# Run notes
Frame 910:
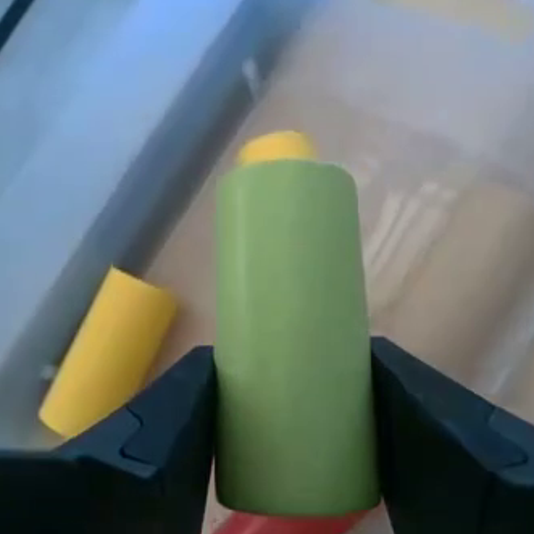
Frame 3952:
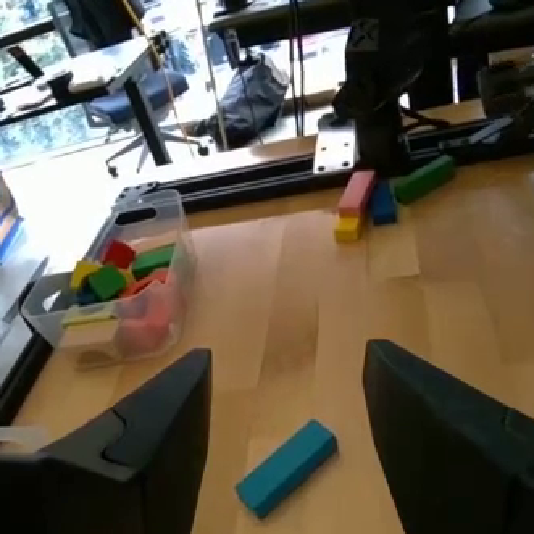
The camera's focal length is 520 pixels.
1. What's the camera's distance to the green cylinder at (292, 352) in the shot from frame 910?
8.6 cm
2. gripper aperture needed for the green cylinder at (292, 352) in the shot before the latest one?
2.6 cm
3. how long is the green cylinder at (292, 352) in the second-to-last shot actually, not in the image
5.9 cm
